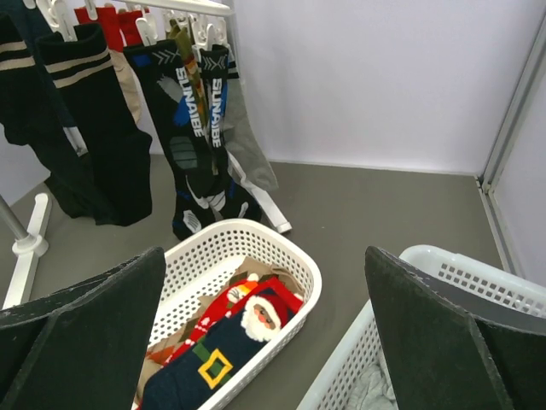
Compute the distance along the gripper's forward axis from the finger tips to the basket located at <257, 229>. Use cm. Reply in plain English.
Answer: 25.9 centimetres along the approach axis.
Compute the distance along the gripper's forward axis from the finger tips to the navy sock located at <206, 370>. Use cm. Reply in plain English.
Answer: 3.8 centimetres along the approach axis.
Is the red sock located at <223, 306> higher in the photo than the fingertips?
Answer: No.
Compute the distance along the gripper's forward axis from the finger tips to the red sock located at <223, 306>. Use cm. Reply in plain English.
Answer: 13.9 centimetres along the approach axis.
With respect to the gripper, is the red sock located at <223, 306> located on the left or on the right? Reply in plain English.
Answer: Left, I think.
